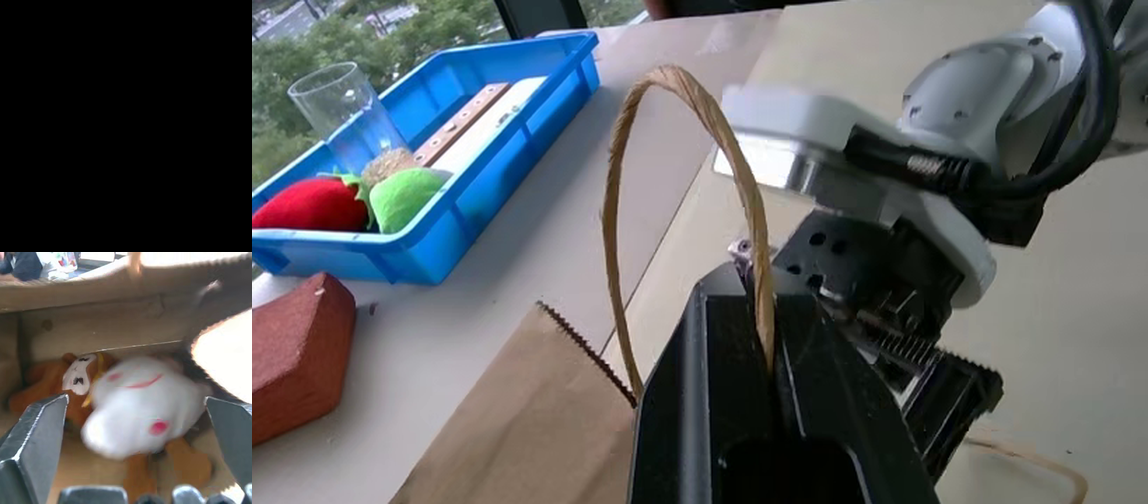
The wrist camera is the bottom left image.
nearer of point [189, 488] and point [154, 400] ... point [189, 488]
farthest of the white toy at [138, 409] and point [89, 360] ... point [89, 360]
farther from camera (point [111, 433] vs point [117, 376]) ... point [117, 376]
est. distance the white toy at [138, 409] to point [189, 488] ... 8.4 cm
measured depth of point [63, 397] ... 10.4 cm
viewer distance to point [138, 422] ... 14.2 cm
